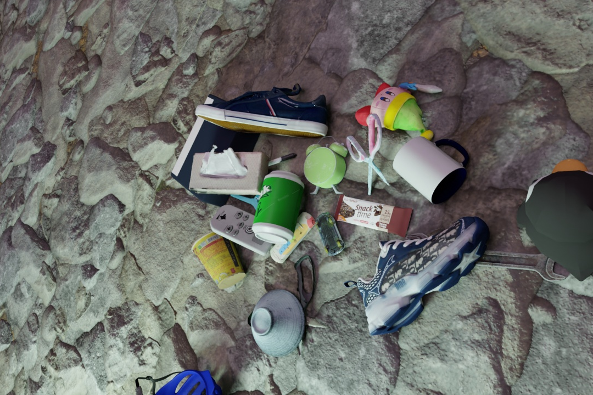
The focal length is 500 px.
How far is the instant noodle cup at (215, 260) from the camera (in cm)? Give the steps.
Edge pixels: (204, 235), (238, 284)
Physical span parallel to the image plane ≈ 13.6 cm
Span in the image = √((238 − 204)² + (284 − 235)²) = 60 px
Distance = focal length × physical span / span in the image = 500 × 13.6 / 60 = 113.3 cm
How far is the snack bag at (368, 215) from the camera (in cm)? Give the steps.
Edge pixels: (336, 205), (409, 224)
Physical span parallel to the image plane ≈ 14.4 cm
Span in the image = √((409 − 336)² + (224 − 205)²) = 75 px
Distance = focal length × physical span / span in the image = 500 × 14.4 / 75 = 96.0 cm
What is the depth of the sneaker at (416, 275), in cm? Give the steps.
Edge pixels: (367, 328), (487, 224)
Physical span parallel to the image plane ≈ 26.8 cm
Span in the image = √((487 − 367)² + (328 − 224)²) = 159 px
Distance = focal length × physical span / span in the image = 500 × 26.8 / 159 = 84.3 cm
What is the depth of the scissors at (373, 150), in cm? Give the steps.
Edge pixels: (376, 113), (385, 183)
Physical span parallel to the image plane ≈ 13.4 cm
Span in the image = √((385 − 376)² + (183 − 113)²) = 71 px
Distance = focal length × physical span / span in the image = 500 × 13.4 / 71 = 94.4 cm
